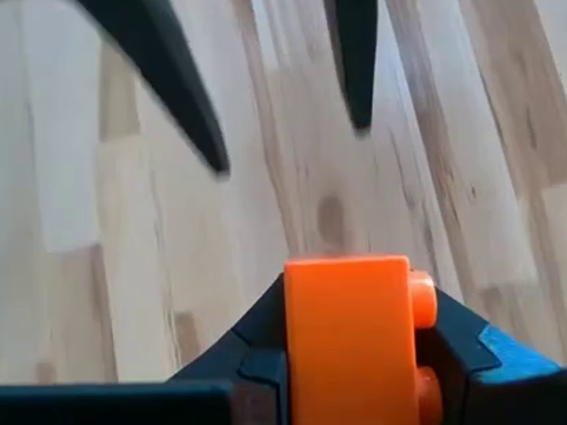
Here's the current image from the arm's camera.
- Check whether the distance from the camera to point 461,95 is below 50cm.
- Yes.
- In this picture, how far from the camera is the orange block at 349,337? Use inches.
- Around 2.8in.
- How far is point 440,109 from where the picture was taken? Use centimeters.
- Around 27.1cm.
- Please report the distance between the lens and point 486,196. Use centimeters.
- Around 25.8cm.
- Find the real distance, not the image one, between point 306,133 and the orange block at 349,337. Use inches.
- Around 8.9in.
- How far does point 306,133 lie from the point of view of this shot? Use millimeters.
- Around 286mm.
